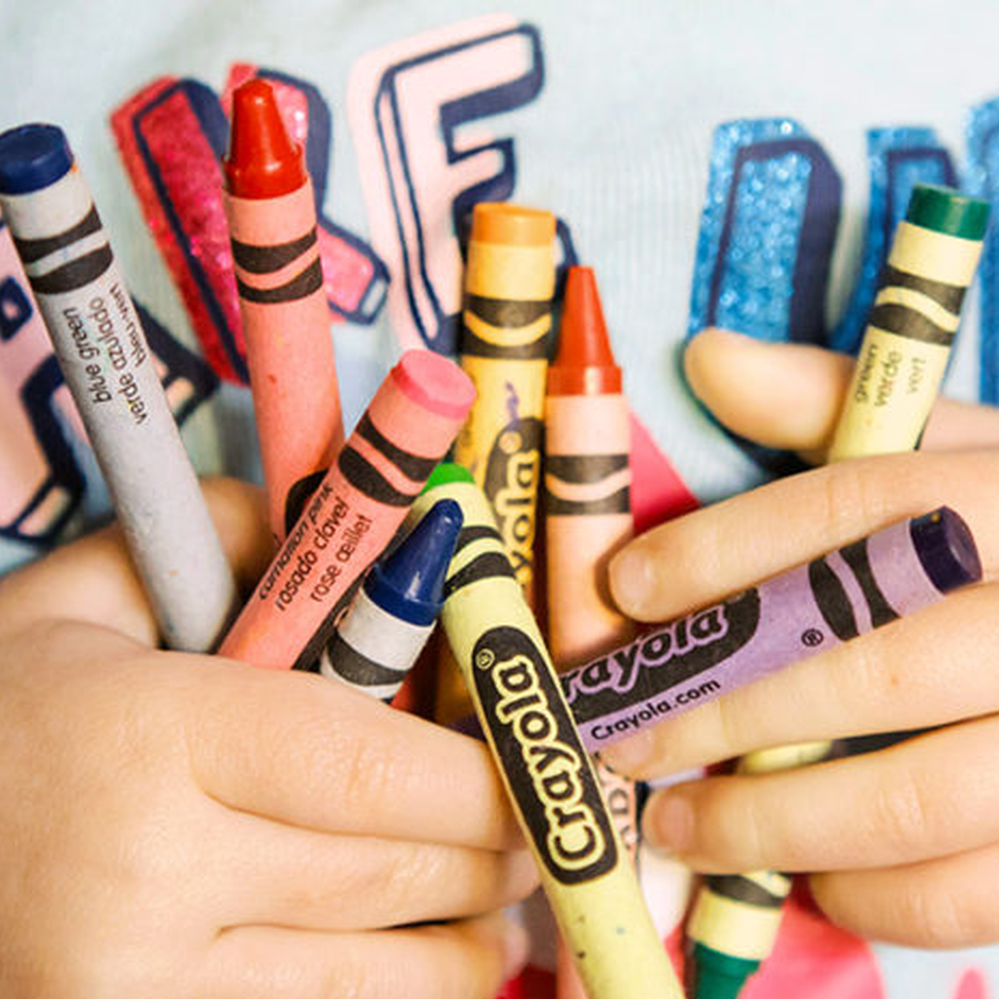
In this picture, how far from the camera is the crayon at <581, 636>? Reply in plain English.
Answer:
Close to 234 millimeters.
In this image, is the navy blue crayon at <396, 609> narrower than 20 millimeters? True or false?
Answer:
True.
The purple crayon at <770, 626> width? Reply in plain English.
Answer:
My estimate is 8 millimeters.
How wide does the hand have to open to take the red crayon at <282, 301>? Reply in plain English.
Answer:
That'd be about 9 millimeters.
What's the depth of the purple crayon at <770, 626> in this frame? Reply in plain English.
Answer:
Its depth is about 211 millimeters.
